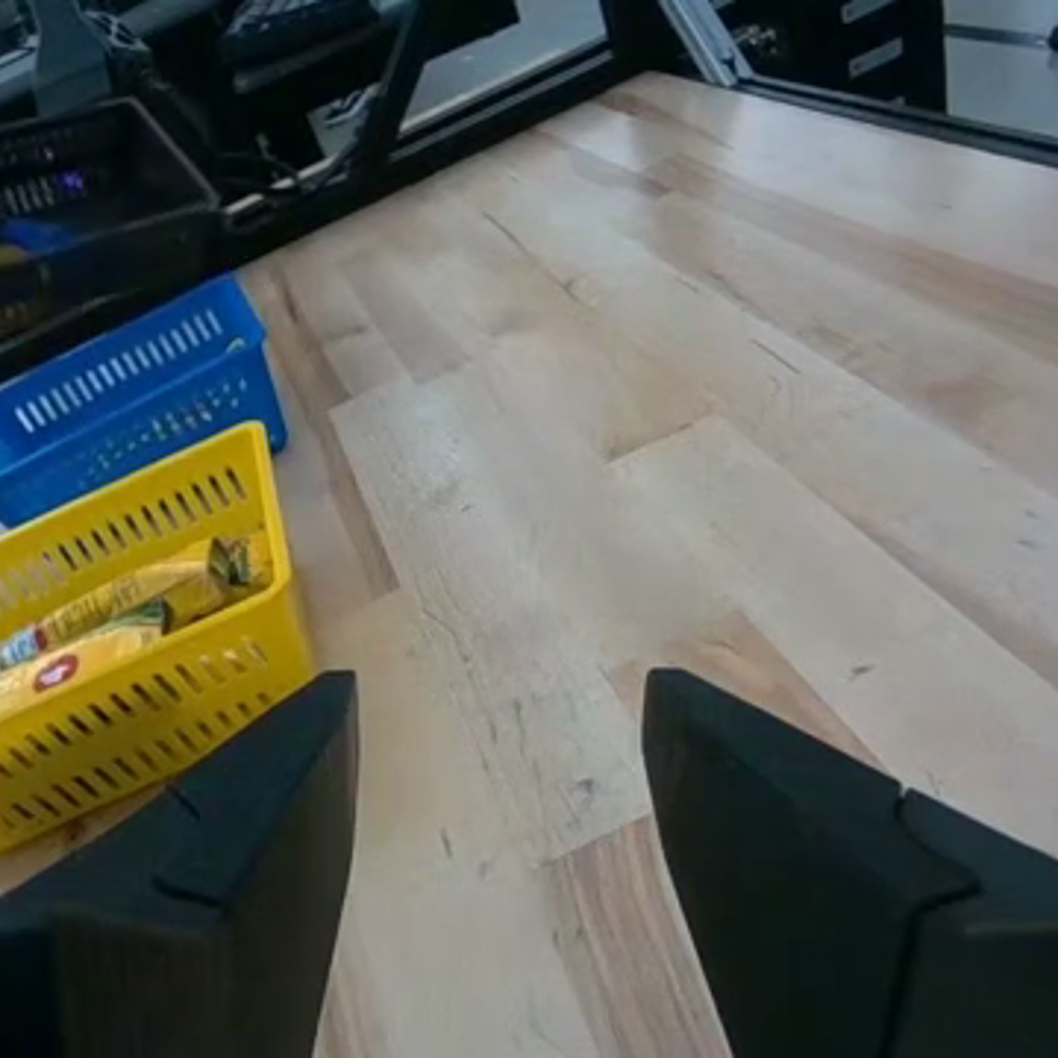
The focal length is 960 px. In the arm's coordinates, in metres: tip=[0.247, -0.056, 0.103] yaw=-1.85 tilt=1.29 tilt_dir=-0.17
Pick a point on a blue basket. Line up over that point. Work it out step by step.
Blue basket: pixel (180, 395)
Going straight down, the gripper lands: below the picture
Gap right in the picture ~ -0.152 m
Gap up in the picture ~ 0.295 m
Picture right, in the arm's axes = (cos(yaw), sin(yaw)) = (cos(-1.85), sin(-1.85)) = (-0.276, -0.961)
Picture up, in the arm's axes = (-sin(yaw), cos(yaw)) = (0.961, -0.276)
Move = gap right * picture right + gap up * picture up = -0.152 * (-0.276, -0.961) + 0.295 * (0.961, -0.276) = (0.325, 0.065) m
New position = tip + move = (0.247, -0.056) + (0.325, 0.065) = (0.572, 0.009) m
Length of the move = sqrt(0.325**2 + 0.065**2) = 0.331 m
Lined up before moving (within 0.02 m)? 0.331 >= 0.02, so no
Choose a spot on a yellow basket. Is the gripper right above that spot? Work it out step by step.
Yellow basket: pixel (107, 736)
Going straight down, the gripper lands: below the picture
Gap right in the picture ~ -0.148 m
Gap up in the picture ~ 0.116 m
Picture right, in the arm's axes = (cos(yaw), sin(yaw)) = (cos(-1.85), sin(-1.85)) = (-0.276, -0.961)
Picture up, in the arm's axes = (-sin(yaw), cos(yaw)) = (0.961, -0.276)
Move = gap right * picture right + gap up * picture up = -0.148 * (-0.276, -0.961) + 0.116 * (0.961, -0.276) = (0.152, 0.110) m
New position = tip + move = (0.247, -0.056) + (0.152, 0.110) = (0.399, 0.054) m
Length of the move = sqrt(0.152**2 + 0.110**2) = 0.188 m
Lined up (within 0.02 m)? 0.188 >= 0.02, so no
